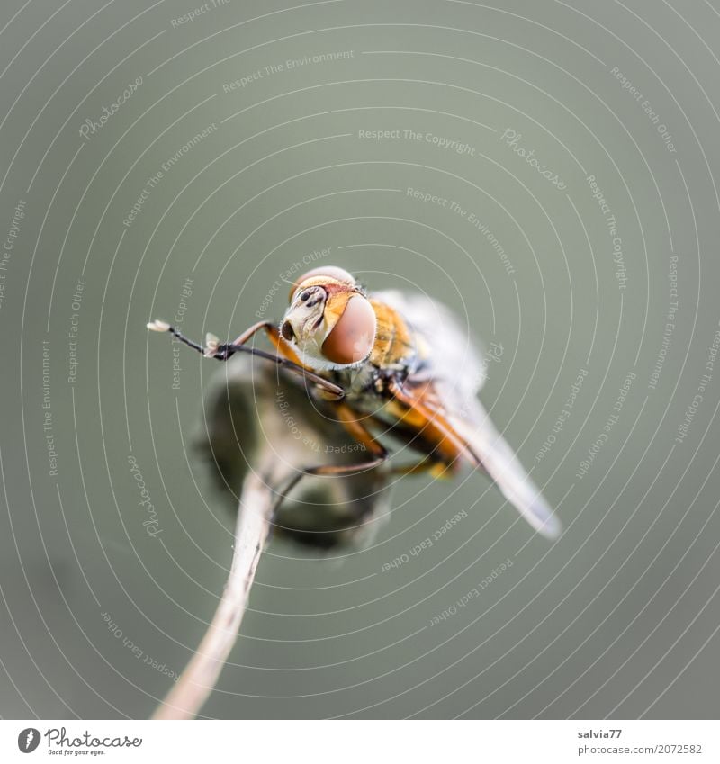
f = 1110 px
### Where along the depth axis is pixel [77, 310], counting from the camera? I need it in millimeters.
Pixel [77, 310] appears at a camera distance of 37 mm.

### what is distance of pixel [306, 597] to the camera
I need it in millimeters.
From the viewpoint of this photo, pixel [306, 597] is 37 mm away.

### Estimate, in the real 3D scene, the distance from the fly at [389, 382] to the dry plant stem at [227, 606]. I need it in millimeters.
The fly at [389, 382] and the dry plant stem at [227, 606] sit about 9 mm from each other.

### Camera distance of the dry plant stem? I need it in millimeters.
The depth of the dry plant stem is 29 mm.

### The fly — depth? I need it in millimeters.
In camera coordinates, the fly has a depth of 34 mm.

### does pixel [320, 89] sit further than 87 mm away from the lens
No.

### How far into the scene is pixel [578, 56], counting from the camera? I need it in millimeters.
The depth of pixel [578, 56] is 39 mm.

